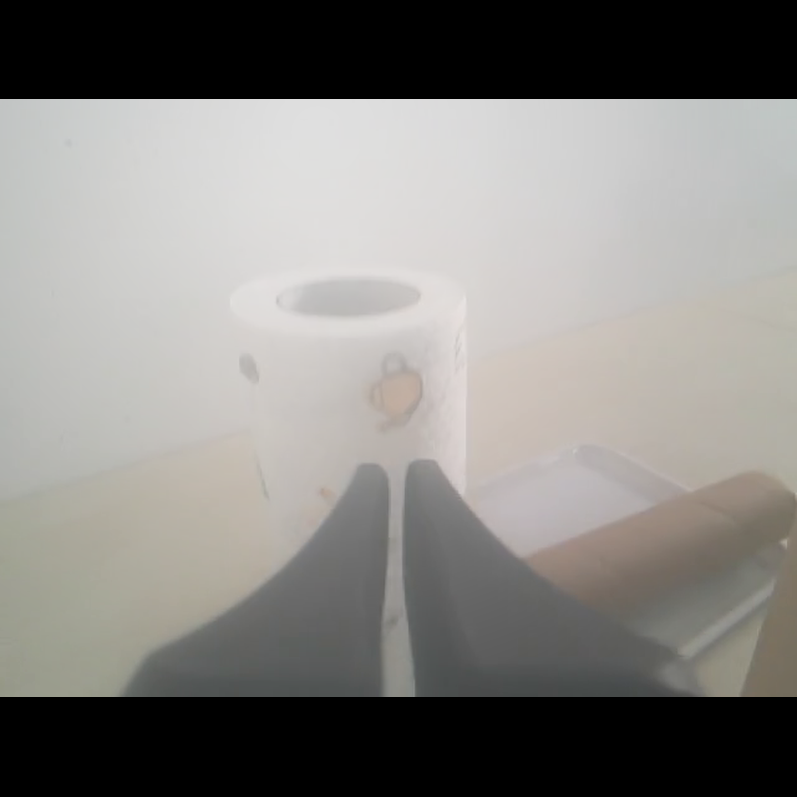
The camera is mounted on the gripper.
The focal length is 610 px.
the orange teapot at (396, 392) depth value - 18.7 centimetres
